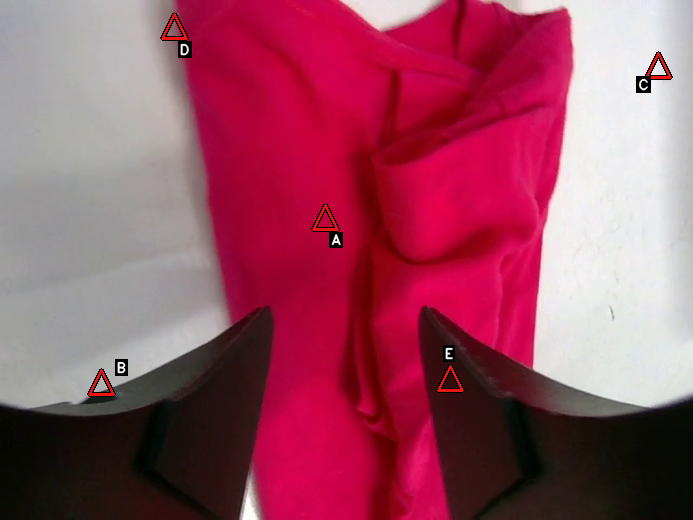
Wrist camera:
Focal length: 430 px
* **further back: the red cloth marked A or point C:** point C
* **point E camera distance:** 10.3 centimetres
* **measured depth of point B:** 15.6 centimetres
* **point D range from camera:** 14.8 centimetres
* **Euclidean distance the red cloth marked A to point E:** 9.6 centimetres
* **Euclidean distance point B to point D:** 13.1 centimetres
